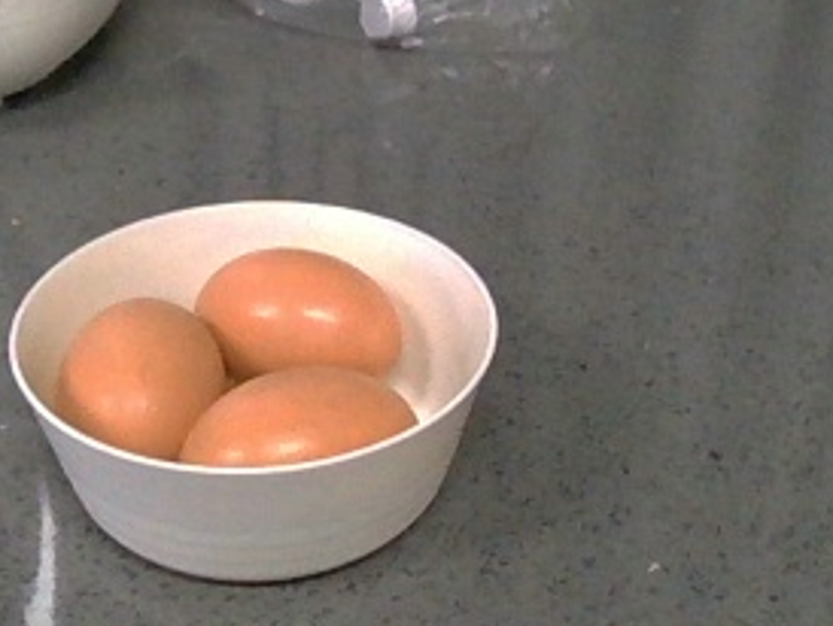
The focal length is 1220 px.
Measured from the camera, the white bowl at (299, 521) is 26.1 cm away.
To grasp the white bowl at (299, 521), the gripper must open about 10.8 cm.
